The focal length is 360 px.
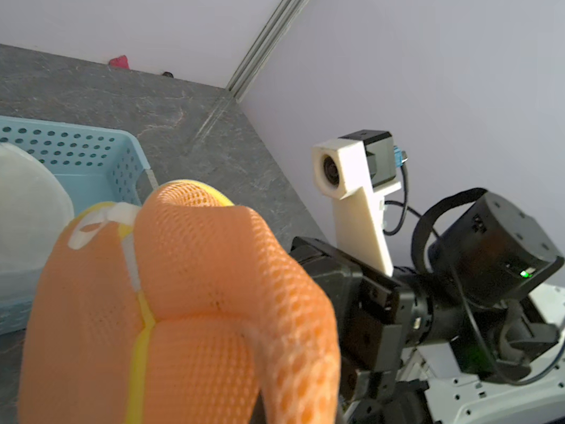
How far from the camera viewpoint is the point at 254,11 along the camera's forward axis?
828 millimetres

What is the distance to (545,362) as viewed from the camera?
0.985 ft

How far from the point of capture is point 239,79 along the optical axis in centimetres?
96.1

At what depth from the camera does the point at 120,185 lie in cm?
52.1

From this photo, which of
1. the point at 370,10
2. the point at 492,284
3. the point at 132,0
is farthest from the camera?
the point at 370,10

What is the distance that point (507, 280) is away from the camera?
217 millimetres

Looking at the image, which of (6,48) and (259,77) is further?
(259,77)

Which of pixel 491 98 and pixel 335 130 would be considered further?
pixel 335 130

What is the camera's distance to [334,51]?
2.678ft

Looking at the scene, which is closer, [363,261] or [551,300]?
[363,261]

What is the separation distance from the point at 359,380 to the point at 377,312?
0.035 meters

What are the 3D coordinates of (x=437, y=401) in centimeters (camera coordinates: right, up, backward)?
(19.3, -22.0, -46.3)

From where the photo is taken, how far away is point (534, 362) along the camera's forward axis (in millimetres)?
298

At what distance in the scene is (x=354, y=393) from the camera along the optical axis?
200mm

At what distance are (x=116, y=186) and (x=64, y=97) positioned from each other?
0.624 feet

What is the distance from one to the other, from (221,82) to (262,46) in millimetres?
145

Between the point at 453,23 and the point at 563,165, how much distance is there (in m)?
0.315

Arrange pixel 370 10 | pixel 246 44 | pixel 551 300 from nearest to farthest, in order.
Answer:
pixel 551 300
pixel 370 10
pixel 246 44

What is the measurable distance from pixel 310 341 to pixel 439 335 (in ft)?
0.709

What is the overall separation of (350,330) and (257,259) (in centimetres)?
13.8

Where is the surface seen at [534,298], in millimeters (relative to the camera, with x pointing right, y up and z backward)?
(209, -66, -300)

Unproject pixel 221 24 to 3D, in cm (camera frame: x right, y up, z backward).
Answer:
(-14.0, 40.7, -80.0)

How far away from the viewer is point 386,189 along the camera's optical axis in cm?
21.5
